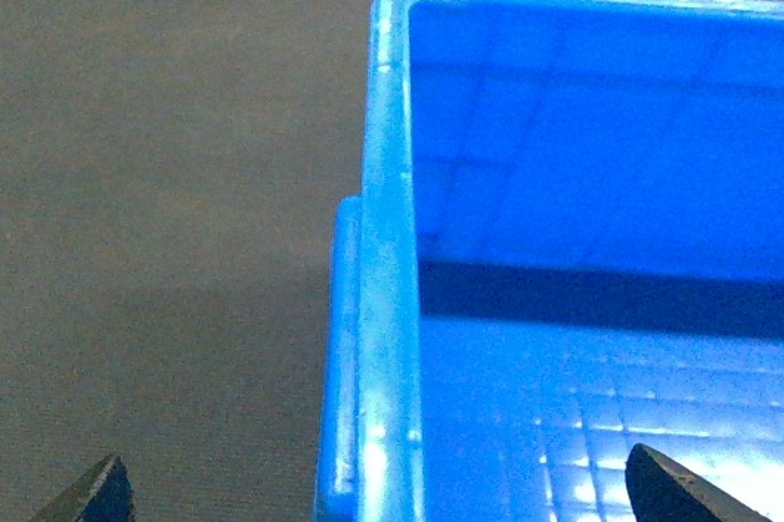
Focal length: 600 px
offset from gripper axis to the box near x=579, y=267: 14.9 cm to the right, 7.9 cm down
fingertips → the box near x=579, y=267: 31.4 cm
